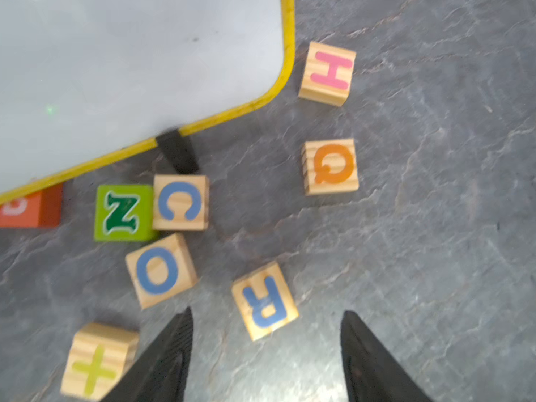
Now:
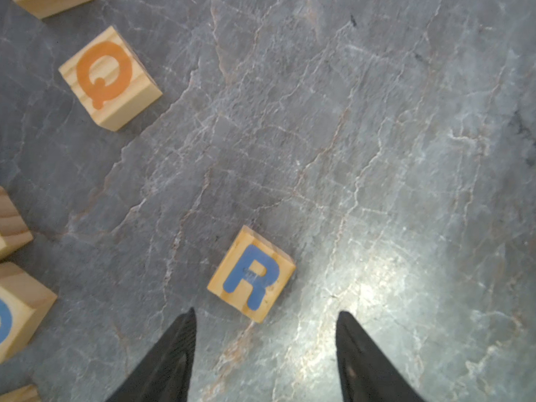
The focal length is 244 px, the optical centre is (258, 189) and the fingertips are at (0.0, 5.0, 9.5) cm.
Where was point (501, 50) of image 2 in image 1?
out of view
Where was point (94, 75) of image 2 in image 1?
[326, 161]
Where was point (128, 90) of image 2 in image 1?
[341, 184]
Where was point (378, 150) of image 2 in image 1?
[476, 326]
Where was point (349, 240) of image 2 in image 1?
[426, 380]
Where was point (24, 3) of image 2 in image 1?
[304, 89]
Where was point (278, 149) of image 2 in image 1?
[407, 279]
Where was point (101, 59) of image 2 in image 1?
[336, 155]
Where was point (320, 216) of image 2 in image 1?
[414, 347]
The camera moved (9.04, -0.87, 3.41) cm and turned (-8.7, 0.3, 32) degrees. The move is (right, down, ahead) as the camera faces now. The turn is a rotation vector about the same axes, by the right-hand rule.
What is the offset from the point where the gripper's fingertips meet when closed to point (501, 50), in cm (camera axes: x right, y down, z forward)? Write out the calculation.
Same point in image 1: out of view, so can't triangulate
Depth ~ 12.0 cm
Right of the camera ~ 12.0 cm
Down from the camera ~ -6.4 cm
From the fingertips = (right, down, depth) - fingertips = (12.0, -6.4, 12.0) - (0.0, 5.0, 9.5) = (12.0, -11.4, 2.5) cm
Between the fingers? no
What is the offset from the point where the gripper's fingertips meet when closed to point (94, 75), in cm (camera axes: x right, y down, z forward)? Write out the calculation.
Same point in image 1: (326, 161)
Lens distortion: small
Without the rotation = (326, 161) rotated by (8.7, -0.3, -32) degrees = (291, 91)
Parallax in x = 291 - 94 = 197 px
Pixels from centre = 291 - 258 = 33 px
Depth = (focal length * move right - pixels from centre * move ahead) / parallax = (244 * 9.04 - 33 * 3.41) / 197 = (2205.76 - 112.53) / 197 = 2093.23 / 197 = 10.6 cm
Right of the camera ~ -7.1 cm
Down from the camera ~ -4.7 cm
From the fingertips = (right, down, depth) - fingertips = (-7.1, -4.7, 10.6) - (0.0, 5.0, 9.5) = (-7.1, -9.7, 1.1) cm
Between the fingers? no
